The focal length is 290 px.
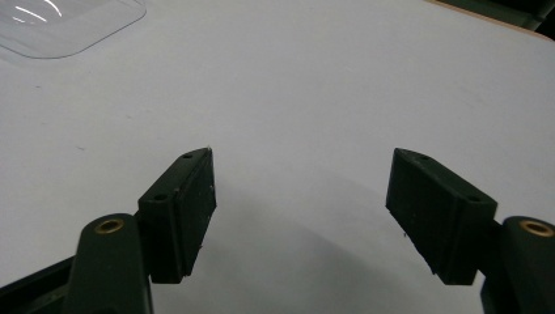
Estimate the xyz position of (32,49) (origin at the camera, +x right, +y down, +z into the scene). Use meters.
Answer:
(-0.158, -0.070, 0.182)

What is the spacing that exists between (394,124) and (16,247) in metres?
0.21

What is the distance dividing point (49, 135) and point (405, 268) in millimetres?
186

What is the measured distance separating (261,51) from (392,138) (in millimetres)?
117

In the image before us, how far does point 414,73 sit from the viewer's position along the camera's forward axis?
237mm

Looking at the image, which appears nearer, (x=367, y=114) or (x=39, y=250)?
(x=39, y=250)

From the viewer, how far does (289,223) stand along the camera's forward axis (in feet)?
0.44

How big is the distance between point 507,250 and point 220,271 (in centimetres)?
9.5

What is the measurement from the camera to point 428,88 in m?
0.23

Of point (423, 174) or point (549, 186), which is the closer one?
point (423, 174)

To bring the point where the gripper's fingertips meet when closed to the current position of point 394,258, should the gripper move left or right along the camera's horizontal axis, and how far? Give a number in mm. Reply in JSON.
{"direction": "right", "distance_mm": 46}

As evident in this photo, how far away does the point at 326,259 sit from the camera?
0.416 ft

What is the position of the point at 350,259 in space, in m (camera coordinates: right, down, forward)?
(0.033, 0.047, 0.128)

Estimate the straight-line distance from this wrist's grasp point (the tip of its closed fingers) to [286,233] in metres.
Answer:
0.04

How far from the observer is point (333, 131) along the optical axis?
0.587 ft

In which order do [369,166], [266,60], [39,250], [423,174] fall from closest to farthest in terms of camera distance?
[423,174], [39,250], [369,166], [266,60]

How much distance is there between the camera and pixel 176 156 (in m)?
0.15

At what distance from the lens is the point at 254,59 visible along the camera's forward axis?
21.3 cm

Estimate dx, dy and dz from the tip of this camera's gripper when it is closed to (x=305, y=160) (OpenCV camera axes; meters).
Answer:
(0.007, -0.005, 0.048)

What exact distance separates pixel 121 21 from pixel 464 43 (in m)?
0.32

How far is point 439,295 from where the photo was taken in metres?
0.12

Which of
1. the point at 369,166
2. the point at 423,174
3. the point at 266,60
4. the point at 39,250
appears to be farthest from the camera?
the point at 266,60

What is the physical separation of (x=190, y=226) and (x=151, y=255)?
0.01m

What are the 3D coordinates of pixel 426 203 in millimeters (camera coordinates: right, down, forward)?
(42, 13, 80)

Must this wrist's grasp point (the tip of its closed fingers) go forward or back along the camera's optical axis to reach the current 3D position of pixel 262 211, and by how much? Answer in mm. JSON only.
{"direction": "forward", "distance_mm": 24}

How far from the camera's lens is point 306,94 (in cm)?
19.8

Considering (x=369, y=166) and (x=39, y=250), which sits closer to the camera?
(x=39, y=250)
